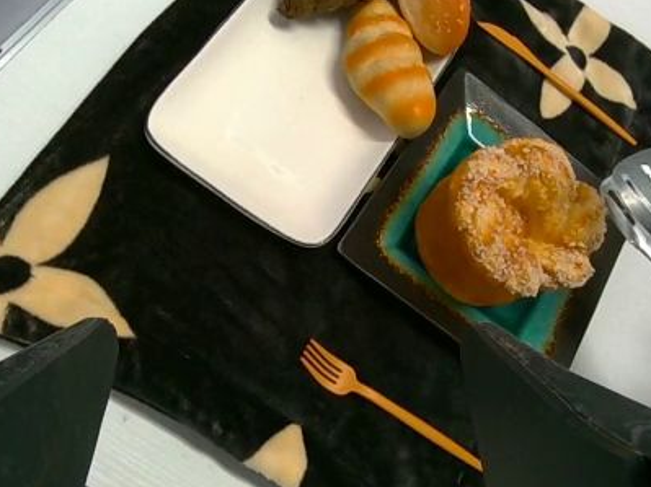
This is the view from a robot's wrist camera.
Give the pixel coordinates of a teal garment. not in the image
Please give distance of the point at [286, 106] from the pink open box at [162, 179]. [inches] not visible
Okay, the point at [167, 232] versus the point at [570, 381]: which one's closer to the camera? the point at [570, 381]
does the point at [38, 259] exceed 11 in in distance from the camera yes
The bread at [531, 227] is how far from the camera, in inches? about 18.6 in
